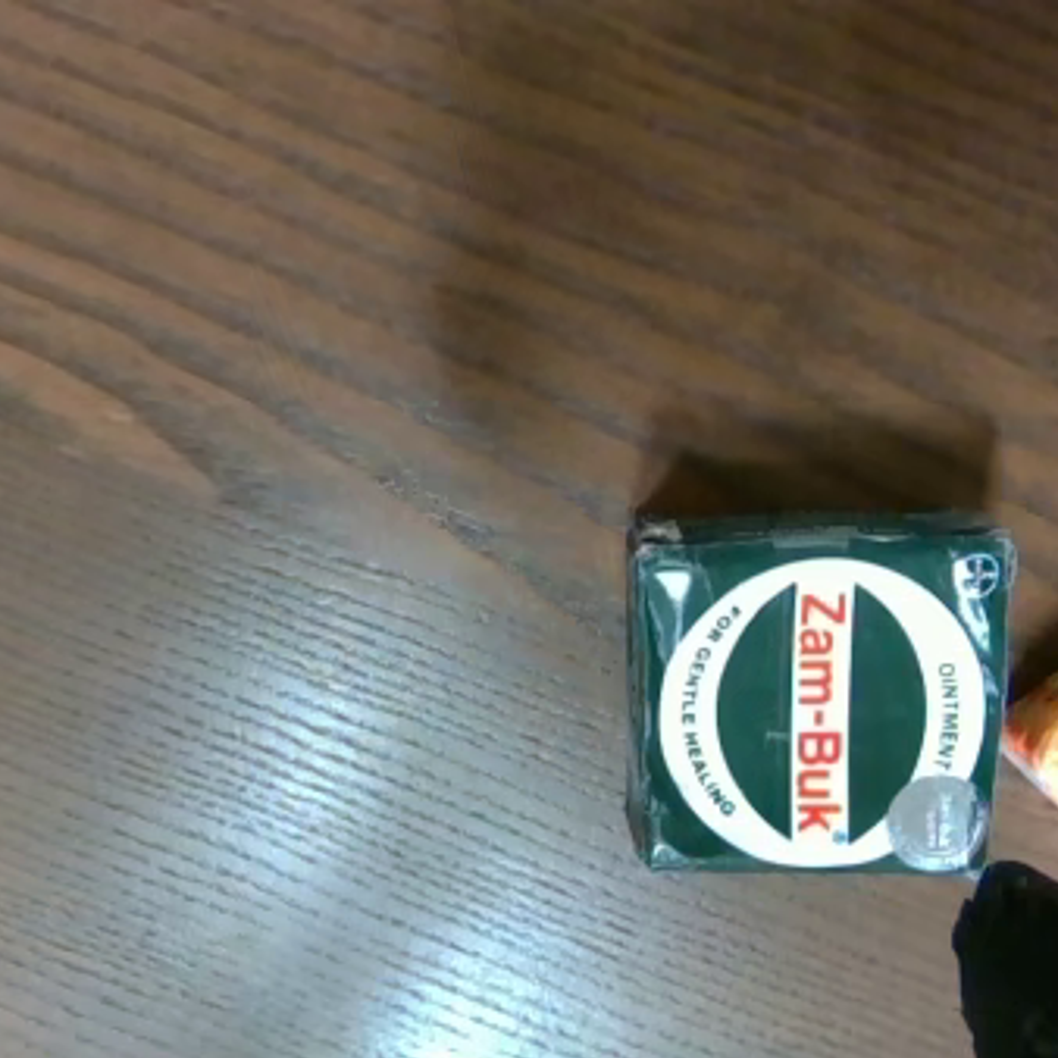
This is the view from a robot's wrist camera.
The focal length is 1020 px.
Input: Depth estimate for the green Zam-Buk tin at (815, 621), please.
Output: 6.8 inches
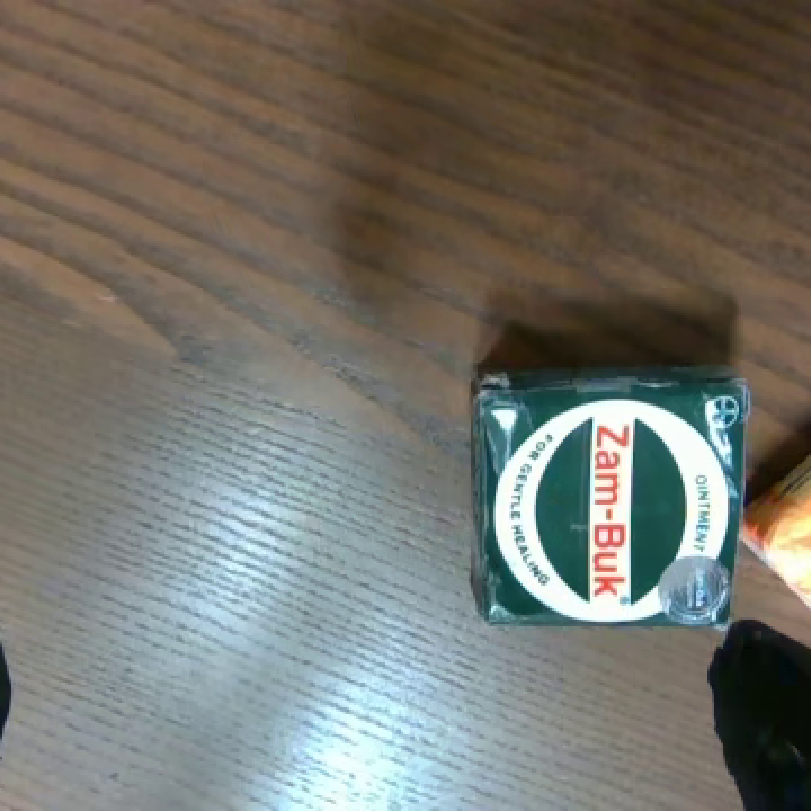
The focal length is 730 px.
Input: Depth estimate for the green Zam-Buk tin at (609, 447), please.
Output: 6.8 inches
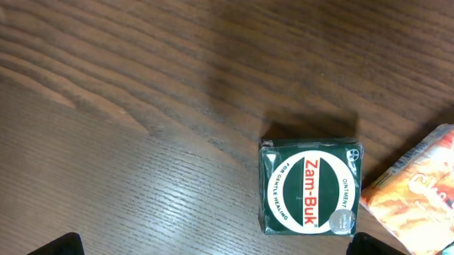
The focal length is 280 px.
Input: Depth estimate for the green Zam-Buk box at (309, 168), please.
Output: 6.8 inches
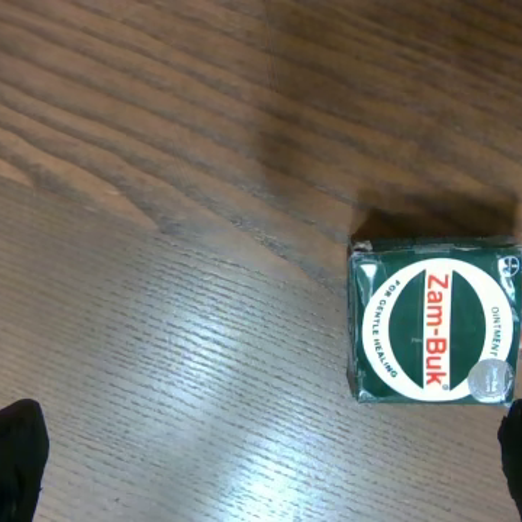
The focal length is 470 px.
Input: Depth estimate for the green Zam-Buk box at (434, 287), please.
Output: 6.8 inches
